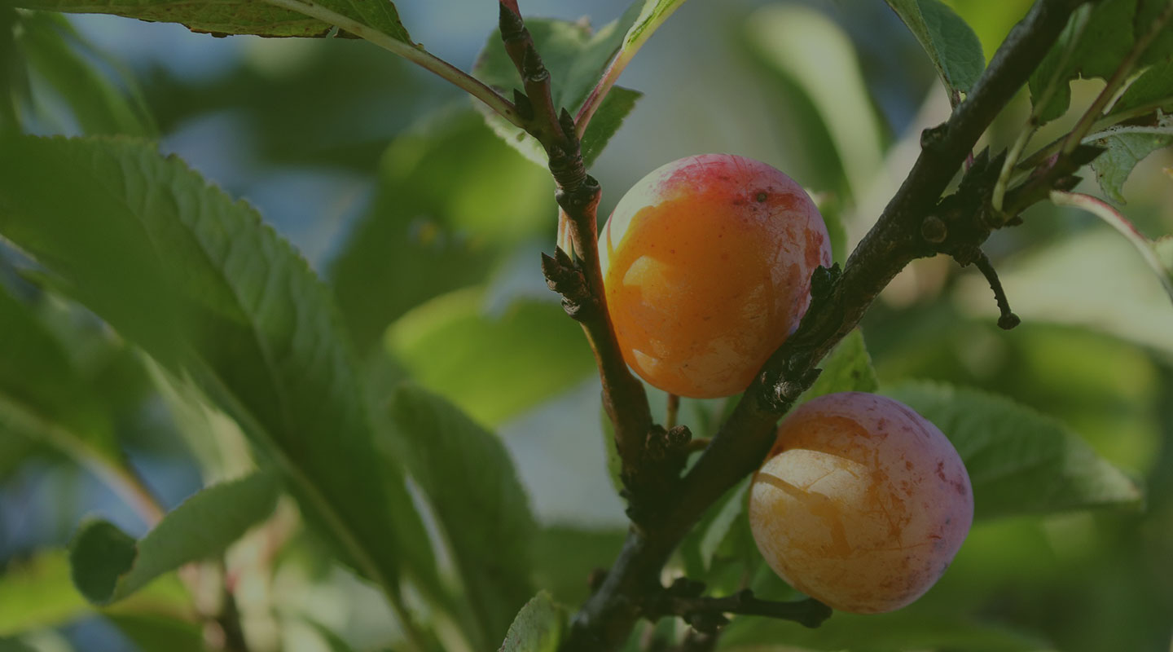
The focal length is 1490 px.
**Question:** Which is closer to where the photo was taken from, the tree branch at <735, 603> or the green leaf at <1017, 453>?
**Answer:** The tree branch

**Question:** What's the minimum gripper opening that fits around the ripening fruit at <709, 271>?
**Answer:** 29 millimetres

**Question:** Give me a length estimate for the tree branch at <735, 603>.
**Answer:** 23 millimetres

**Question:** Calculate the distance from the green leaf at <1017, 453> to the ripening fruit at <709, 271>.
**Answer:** 78 millimetres

